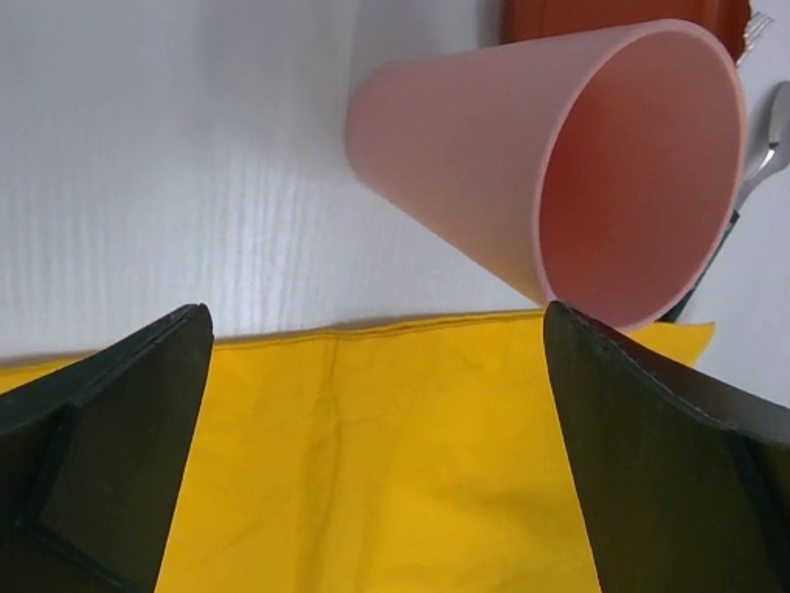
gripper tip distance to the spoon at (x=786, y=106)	38.9 centimetres
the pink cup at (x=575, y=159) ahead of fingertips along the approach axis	8.0 centimetres
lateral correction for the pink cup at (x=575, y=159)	right
